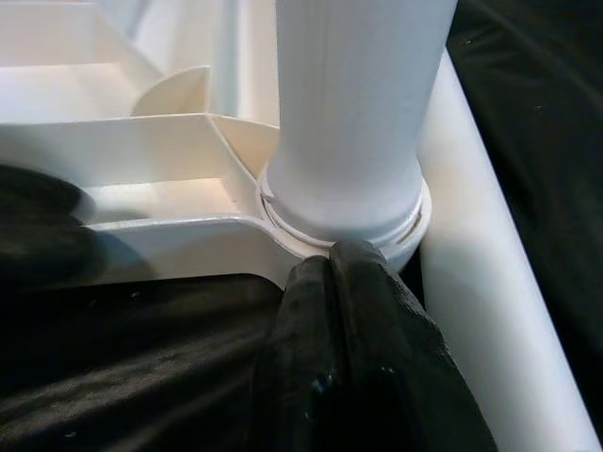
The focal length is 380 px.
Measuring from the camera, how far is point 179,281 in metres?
0.11

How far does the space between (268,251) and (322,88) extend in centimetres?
4.7

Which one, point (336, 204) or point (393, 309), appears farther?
point (336, 204)

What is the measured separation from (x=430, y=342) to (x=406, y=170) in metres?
0.04

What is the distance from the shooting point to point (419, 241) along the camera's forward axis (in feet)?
0.35

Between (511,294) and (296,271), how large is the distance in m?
0.05

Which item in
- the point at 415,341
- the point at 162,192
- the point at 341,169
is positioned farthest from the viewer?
the point at 162,192

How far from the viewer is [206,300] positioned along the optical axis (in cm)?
10.8

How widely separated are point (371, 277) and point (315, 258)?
0.045ft

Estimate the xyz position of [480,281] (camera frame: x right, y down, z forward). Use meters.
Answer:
(0.044, 0.015, 0.094)

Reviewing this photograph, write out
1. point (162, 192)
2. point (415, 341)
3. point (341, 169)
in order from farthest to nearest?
1. point (162, 192)
2. point (341, 169)
3. point (415, 341)

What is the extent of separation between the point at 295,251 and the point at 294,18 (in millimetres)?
52

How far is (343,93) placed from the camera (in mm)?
73

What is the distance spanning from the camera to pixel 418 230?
0.10 m

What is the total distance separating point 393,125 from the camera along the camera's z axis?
0.08 m

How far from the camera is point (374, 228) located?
9.5 cm

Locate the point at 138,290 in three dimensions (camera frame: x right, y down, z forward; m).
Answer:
(-0.047, 0.020, 0.109)

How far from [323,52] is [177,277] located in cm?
7.5

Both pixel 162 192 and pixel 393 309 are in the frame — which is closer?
pixel 393 309

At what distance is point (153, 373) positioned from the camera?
9.6 centimetres

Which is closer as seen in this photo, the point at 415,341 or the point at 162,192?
the point at 415,341

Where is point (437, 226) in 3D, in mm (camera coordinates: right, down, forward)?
(38, 1, 107)

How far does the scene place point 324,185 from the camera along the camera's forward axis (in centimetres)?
9.0
